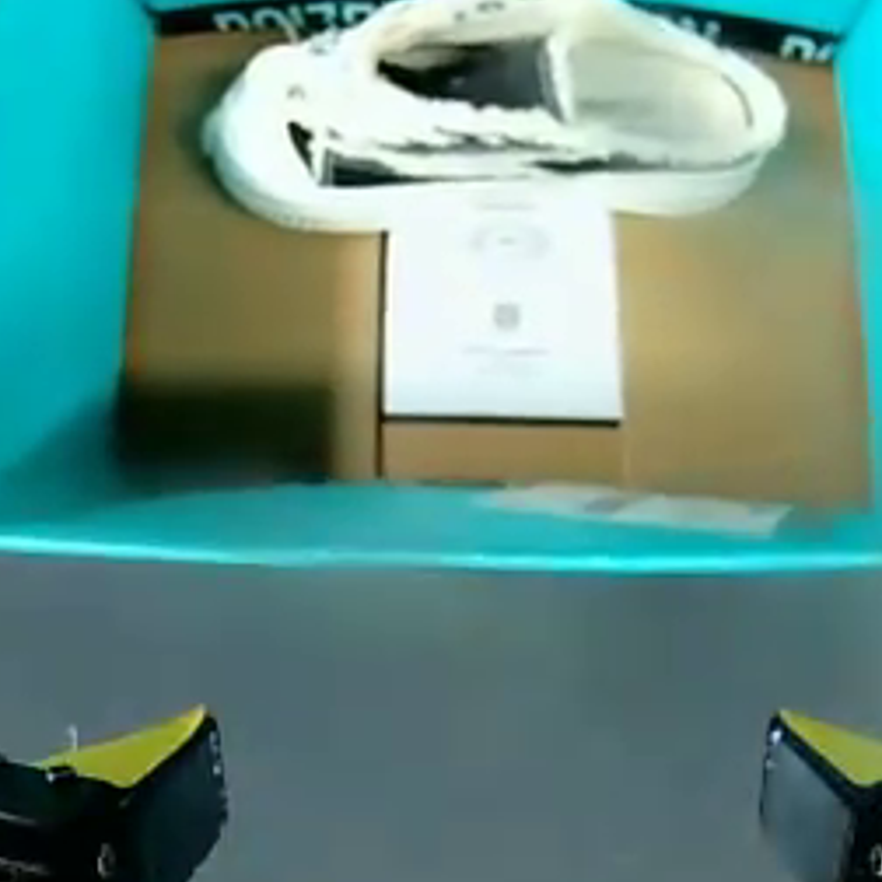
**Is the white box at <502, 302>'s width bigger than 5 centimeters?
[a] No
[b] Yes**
[b]

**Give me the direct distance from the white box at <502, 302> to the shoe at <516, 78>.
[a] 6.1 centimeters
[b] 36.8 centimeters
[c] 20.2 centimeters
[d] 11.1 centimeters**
[d]

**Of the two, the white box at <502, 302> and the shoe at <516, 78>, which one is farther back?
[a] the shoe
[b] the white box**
[b]

